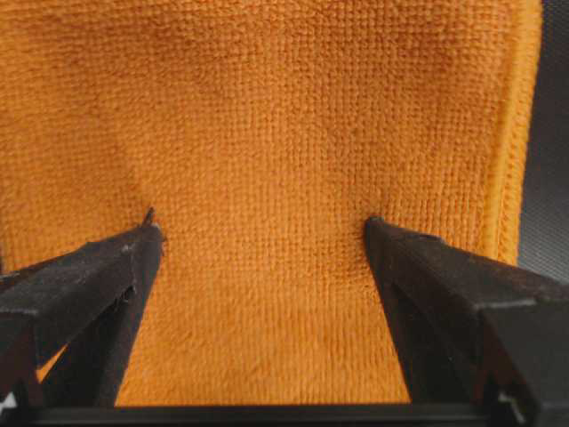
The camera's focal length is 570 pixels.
How far off is the point at x=489, y=347 from whoever took this picture? Give it in centimetres. Roughly is fine.

9 centimetres

Depth estimate for the towel near x=268, y=107, please. Give it in centimetres. Roughly is fine.

16 centimetres

I want to know how far the point at x=29, y=48 is from the camera. Give it in centimetres. Roughly is fine.

16 centimetres

